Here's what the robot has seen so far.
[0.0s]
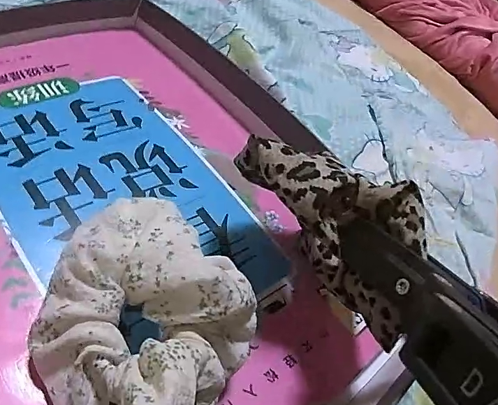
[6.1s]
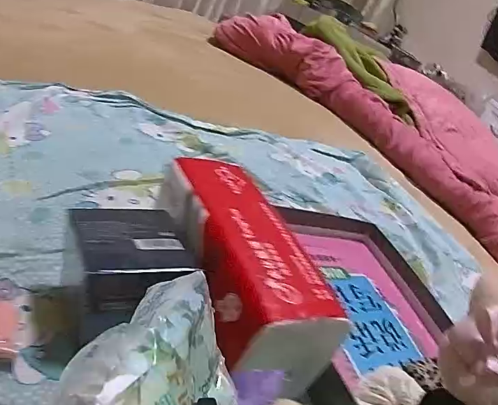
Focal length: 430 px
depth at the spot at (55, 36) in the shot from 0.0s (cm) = 26.7
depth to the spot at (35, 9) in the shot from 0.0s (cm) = 24.7
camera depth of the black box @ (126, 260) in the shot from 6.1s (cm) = 24.3
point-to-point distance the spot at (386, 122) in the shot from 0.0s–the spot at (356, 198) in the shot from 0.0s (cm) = 23.0
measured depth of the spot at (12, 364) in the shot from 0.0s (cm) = 12.6
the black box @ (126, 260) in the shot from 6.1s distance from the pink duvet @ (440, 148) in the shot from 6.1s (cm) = 100.0
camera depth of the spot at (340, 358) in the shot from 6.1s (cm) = 33.7
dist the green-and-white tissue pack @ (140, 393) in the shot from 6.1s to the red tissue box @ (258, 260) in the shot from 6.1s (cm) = 18.1
